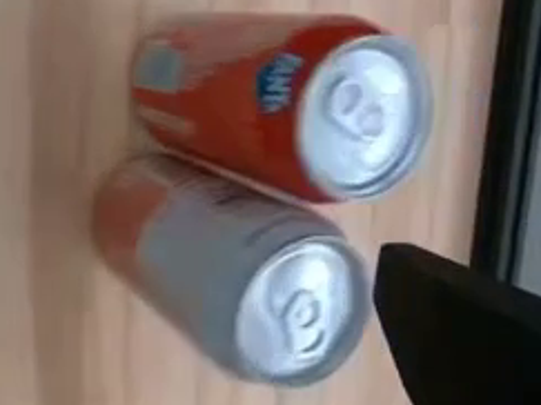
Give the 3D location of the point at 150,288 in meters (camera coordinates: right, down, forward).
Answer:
(-0.046, 0.033, 0.276)

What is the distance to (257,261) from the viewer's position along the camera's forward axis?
0.242 metres

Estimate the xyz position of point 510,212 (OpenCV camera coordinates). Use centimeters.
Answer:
(13.4, 0.4, 46.8)

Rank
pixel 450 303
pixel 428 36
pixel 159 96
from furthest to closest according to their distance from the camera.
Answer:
pixel 428 36, pixel 159 96, pixel 450 303

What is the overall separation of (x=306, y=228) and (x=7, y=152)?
0.442 feet

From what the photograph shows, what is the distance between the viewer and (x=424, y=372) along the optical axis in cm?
10.4

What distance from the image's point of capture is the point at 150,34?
324 millimetres

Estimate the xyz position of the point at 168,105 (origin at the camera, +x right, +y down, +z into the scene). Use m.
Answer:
(-0.042, -0.039, 0.292)

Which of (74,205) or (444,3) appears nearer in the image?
(74,205)

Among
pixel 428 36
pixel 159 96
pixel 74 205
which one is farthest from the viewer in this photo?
pixel 428 36

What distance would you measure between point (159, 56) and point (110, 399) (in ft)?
0.570

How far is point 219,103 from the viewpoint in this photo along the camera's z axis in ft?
0.849

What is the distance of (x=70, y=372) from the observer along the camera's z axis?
34.3 centimetres

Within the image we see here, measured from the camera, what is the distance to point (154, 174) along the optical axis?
31.1 centimetres

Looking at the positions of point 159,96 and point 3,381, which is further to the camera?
point 3,381

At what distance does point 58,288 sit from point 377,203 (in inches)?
7.38

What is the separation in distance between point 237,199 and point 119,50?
9.7cm

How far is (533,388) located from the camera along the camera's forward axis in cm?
8.5

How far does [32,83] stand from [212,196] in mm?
95

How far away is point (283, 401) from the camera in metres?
0.424

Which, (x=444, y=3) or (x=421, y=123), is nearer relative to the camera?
(x=421, y=123)

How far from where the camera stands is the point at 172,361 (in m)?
0.375

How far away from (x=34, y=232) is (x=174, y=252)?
8.7 centimetres
